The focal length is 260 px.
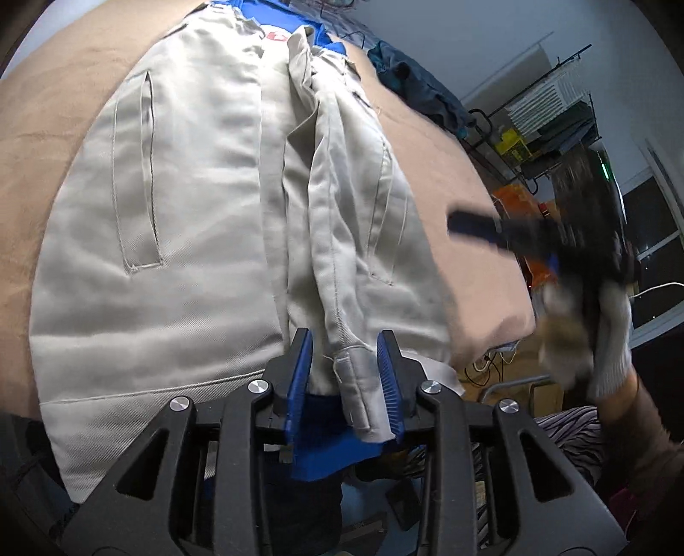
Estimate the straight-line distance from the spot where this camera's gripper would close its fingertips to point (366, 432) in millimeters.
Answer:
50

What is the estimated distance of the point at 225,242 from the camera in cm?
13.6

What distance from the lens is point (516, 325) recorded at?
357 millimetres

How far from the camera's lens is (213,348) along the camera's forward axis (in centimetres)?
11.2

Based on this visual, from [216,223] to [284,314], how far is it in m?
0.066

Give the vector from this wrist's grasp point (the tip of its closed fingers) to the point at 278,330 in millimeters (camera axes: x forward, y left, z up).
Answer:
(8, 34, 1)

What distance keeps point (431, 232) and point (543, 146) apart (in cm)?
241.1

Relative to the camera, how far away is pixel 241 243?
0.141m

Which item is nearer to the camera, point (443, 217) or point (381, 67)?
point (443, 217)

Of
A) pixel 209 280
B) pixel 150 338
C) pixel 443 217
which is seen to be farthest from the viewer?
pixel 443 217

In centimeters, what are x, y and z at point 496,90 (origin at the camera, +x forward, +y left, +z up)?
(163.0, -139.3, 160.8)

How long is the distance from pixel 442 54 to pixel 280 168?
2094 mm

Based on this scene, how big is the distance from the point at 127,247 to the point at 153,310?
0.036m

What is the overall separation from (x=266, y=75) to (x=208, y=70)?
8.0 centimetres

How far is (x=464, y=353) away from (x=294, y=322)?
0.629ft

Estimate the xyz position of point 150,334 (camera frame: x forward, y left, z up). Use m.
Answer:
(0.094, 0.087, -0.030)

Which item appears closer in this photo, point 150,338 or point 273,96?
point 150,338

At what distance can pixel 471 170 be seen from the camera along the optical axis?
560 mm

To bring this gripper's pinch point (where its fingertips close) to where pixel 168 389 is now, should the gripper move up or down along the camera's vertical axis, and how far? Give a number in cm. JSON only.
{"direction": "down", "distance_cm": 1.9}

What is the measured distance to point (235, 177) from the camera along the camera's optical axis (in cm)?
15.5

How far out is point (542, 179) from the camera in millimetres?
2321

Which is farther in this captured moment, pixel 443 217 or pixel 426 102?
pixel 426 102

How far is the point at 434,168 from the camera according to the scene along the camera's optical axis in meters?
0.387

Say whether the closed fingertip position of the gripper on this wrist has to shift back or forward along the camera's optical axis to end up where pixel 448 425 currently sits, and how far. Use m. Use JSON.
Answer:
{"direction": "back", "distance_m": 0.072}

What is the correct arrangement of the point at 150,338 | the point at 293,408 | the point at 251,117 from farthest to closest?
1. the point at 251,117
2. the point at 150,338
3. the point at 293,408

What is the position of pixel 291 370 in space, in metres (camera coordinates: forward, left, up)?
(0.089, 0.018, -0.036)

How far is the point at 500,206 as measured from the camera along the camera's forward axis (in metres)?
1.609
